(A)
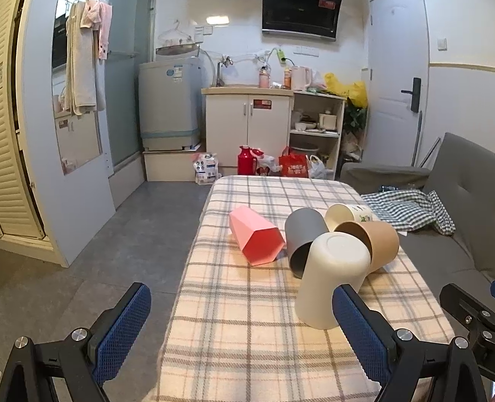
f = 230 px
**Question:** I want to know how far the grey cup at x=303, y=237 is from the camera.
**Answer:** 11.9 inches

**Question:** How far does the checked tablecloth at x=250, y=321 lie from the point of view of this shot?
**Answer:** 9.8 inches

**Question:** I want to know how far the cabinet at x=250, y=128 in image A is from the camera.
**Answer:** 74.9 inches

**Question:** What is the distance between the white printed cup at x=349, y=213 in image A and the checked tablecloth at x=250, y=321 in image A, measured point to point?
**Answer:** 9.6 inches

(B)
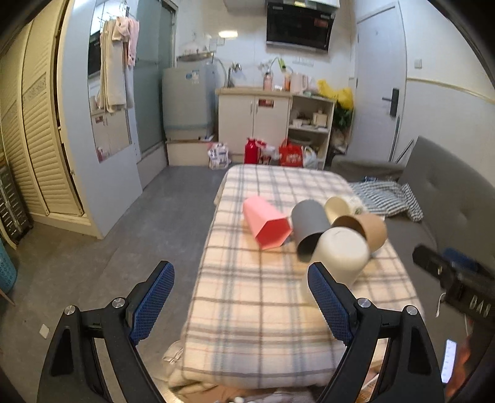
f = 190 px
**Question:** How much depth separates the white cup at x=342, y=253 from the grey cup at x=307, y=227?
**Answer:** 3.7 inches

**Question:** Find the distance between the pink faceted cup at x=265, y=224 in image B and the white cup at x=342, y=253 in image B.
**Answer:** 5.2 inches

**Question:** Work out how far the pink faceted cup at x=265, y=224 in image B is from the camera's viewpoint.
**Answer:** 11.5 inches

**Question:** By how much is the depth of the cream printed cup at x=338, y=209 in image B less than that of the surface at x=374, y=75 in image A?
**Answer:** 54.7 inches

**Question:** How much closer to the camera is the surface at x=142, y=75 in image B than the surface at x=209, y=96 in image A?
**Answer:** 24.6 inches

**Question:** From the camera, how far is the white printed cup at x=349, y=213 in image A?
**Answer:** 14.7 inches

